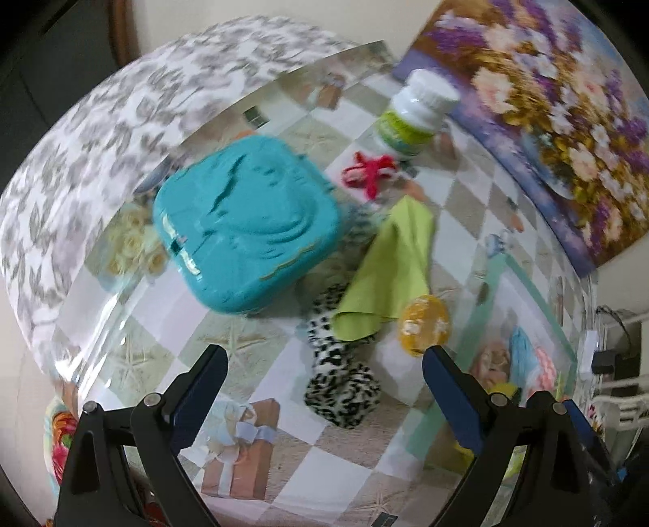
(1) distance camera the spot at pixel (200,366)
Solution: 85 millimetres.
(2) How far is the spot at pixel (482,221) away from the spot at pixel (409,204)?
Solution: 126 millimetres.
(3) The spot at pixel (467,214) — depth?
Solution: 255 millimetres.
(4) Let me know the depth of the spot at pixel (409,204).
Solution: 214 millimetres.
(5) Is the spot at pixel (254,78) more in the foreground than the spot at pixel (212,255)?
Solution: No.
(6) The spot at pixel (482,221) is how far from the camera?
Solution: 259 millimetres.
(7) What's the distance to the spot at pixel (341,224) from the camera position?
Solution: 114 millimetres.
